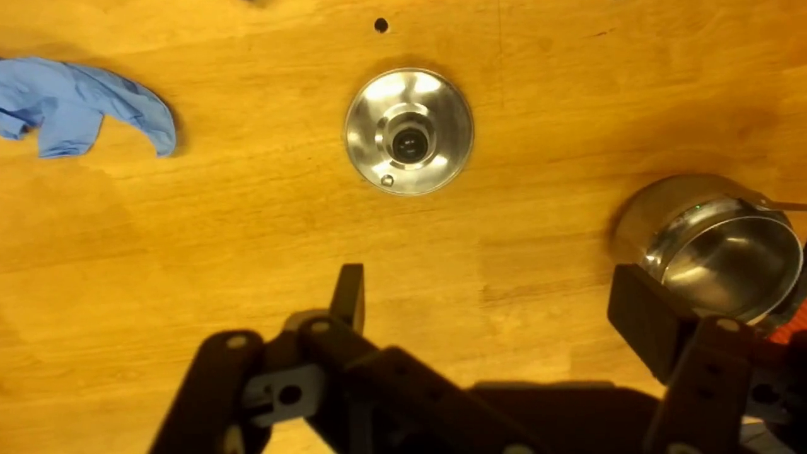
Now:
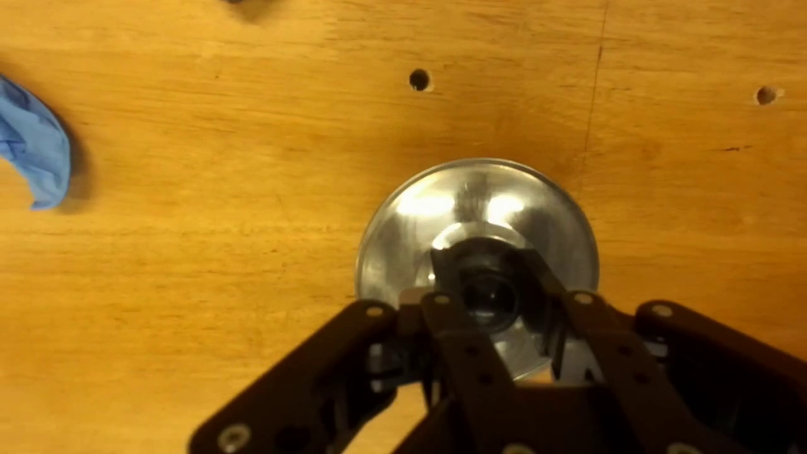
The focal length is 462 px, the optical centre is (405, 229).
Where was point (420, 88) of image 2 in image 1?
[382, 31]
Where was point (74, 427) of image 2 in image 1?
[209, 293]
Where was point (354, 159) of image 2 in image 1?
[349, 88]
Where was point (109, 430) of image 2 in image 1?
[230, 291]
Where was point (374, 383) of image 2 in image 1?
on the gripper
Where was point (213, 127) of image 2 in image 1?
[254, 83]
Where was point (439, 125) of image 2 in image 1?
[399, 54]
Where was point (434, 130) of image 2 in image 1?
[397, 58]
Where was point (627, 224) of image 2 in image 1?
[538, 98]
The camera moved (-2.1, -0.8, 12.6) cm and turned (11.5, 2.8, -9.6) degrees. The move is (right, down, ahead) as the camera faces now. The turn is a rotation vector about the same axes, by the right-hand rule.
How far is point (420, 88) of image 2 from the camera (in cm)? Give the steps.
Same point in image 1: (382, 31)
Lens distortion: small
Corrected for the turn = (382, 31) rotated by (-11.5, -2.8, 9.6) degrees = (385, 130)
Disparity in y = 130 - 88 = 42 px
Pixels from centre = 130 - 229 = -99 px
Depth = (focal length * move down - pixels from centre * move ahead) / disparity = (462 * (-0.8) - (-99) * 12.6) / 42 = (-369.6 - (-1247.4)) / 42 = 877.8 / 42 = 20.9 cm
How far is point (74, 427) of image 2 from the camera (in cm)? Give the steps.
Same point in image 1: (209, 293)
Lens distortion: small
Corrected for the turn = (209, 293) rotated by (-11.5, -2.8, 9.6) degrees = (156, 355)
Disparity in x = 156 - 74 = 82 px
Pixels from centre = 156 - 405 = -249 px
Depth = (focal length * move right - pixels from centre * move ahead) / disparity = (462 * (-2.1) - (-249) * 12.6) / 82 = (-970.2 - (-3137.4)) / 82 = 2167.2 / 82 = 26.4 cm
